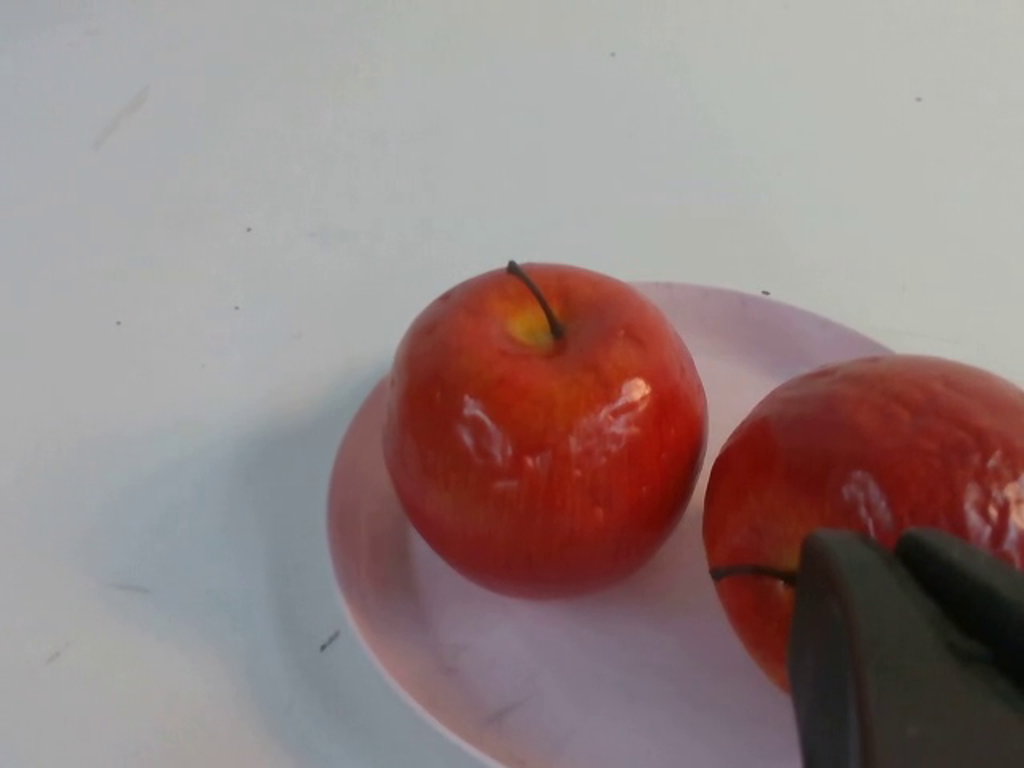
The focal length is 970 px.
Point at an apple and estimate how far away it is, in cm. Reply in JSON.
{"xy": [546, 416], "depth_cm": 20.7}
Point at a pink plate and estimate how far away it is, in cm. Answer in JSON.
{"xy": [634, 672], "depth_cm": 23.5}
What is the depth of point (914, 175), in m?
0.417
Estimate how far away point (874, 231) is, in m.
0.383
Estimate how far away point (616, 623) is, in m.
0.245
